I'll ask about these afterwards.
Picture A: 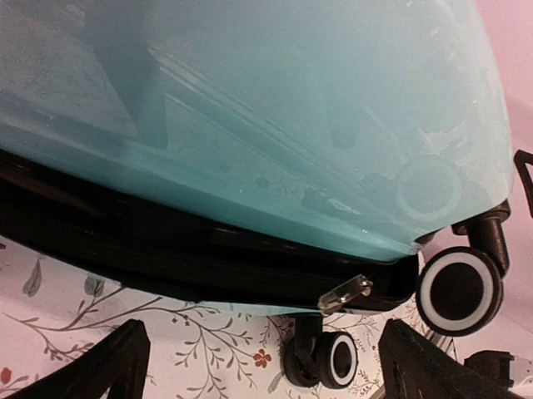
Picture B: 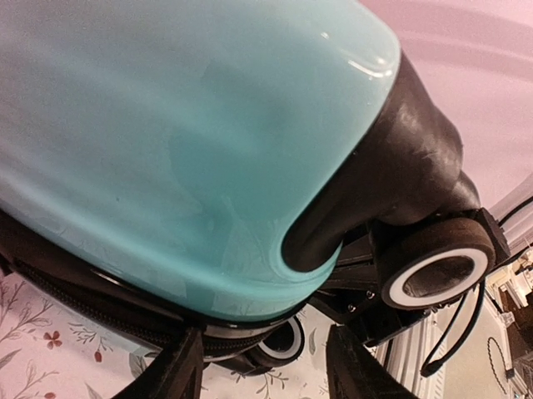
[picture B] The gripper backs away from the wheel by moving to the left.
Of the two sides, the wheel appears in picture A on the right.
